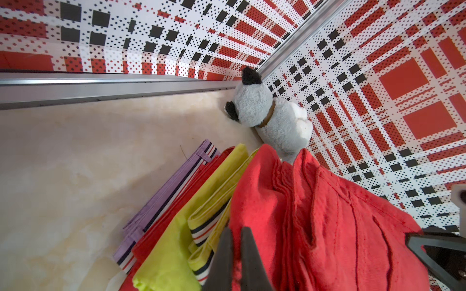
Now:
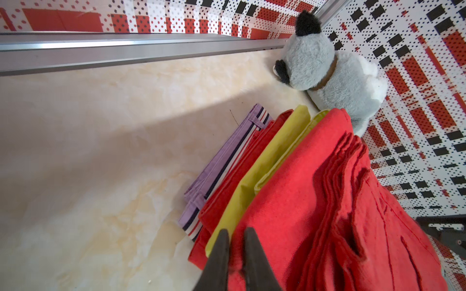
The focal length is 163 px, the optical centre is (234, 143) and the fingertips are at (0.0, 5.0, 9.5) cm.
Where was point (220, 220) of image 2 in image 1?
[151, 251]
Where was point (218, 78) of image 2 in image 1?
[170, 117]
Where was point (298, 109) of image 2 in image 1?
[237, 148]
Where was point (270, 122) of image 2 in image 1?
[215, 156]
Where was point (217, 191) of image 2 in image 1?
[156, 223]
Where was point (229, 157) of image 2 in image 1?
[174, 190]
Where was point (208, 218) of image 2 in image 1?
[141, 250]
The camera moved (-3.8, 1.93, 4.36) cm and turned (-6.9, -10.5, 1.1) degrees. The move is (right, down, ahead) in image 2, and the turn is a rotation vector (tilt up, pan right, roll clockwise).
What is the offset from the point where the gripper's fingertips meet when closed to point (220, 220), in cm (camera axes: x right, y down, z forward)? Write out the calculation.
Same point in image 1: (151, 251)
Lens distortion: small
Corrected for the turn = (151, 251) rotated by (6.9, 10.5, -1.1) degrees = (191, 220)
Parallax in x = 191 - 220 = -29 px
Pixels from centre = 191 - 234 = -43 px
Depth = (focal length × move right - pixels from centre × move ahead) / parallax = (163 × (-3.8) - (-43) × 4.36) / (-29) = (-619.4 - (-187.48)) / (-29) = -431.92 / (-29) = 14.9 cm
Right of the camera ≈ -1.3 cm
Down from the camera ≈ 6.6 cm
From the fingertips = (right, down, depth) - fingertips = (-1.3, 6.6, 14.9) - (0.0, 5.0, 9.5) = (-1.3, 1.6, 5.4) cm
Between the fingers? no
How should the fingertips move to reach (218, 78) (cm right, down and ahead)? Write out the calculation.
Same point in image 1: (170, 117)
Lens distortion: small, but non-square pixels can throw off triangulation
Estimated depth ≈ 28.0 cm
Right of the camera ≈ -2.7 cm
Down from the camera ≈ -10.4 cm
From the fingertips = (right, down, depth) - fingertips = (-2.7, -10.4, 28.0) - (0.0, 5.0, 9.5) = (-2.7, -15.4, 18.5) cm
Between the fingers? no
